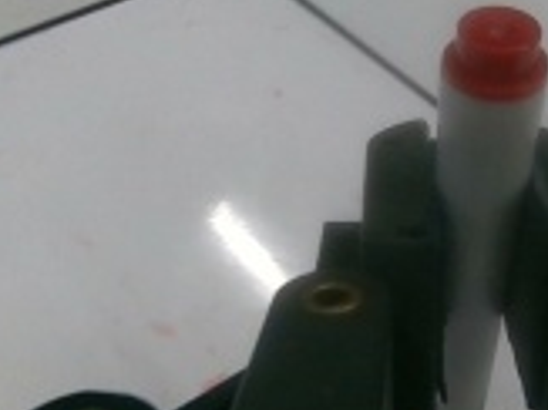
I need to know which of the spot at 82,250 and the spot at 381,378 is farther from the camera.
The spot at 82,250
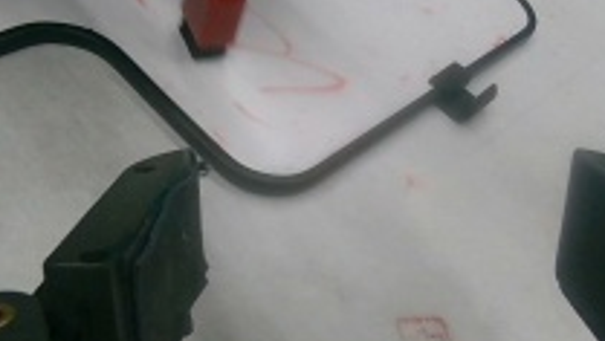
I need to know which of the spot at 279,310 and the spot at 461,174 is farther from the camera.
The spot at 461,174
